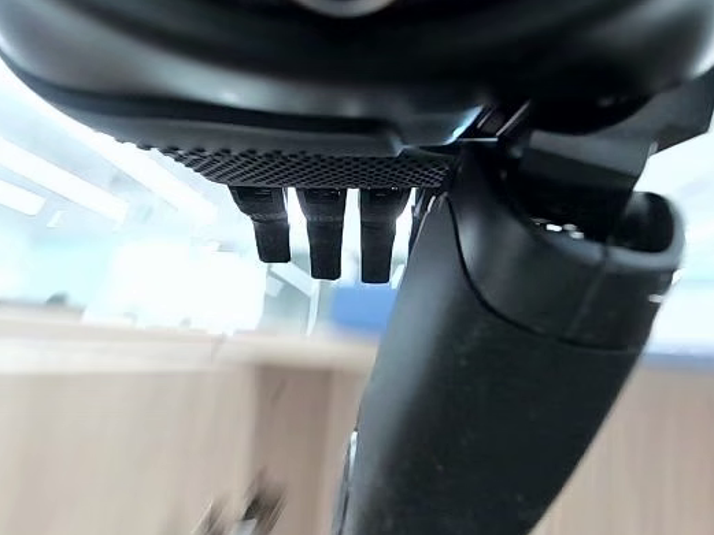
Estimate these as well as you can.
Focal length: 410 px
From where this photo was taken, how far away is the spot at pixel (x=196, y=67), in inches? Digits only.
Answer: 1.8
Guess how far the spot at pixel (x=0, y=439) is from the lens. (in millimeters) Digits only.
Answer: 154
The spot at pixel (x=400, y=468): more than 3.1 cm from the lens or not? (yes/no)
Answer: yes
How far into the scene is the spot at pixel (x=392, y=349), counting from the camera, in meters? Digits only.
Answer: 0.069
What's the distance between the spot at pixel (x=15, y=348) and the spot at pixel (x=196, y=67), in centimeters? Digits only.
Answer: 17.0
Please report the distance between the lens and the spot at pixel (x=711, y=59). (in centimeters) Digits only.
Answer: 4.8
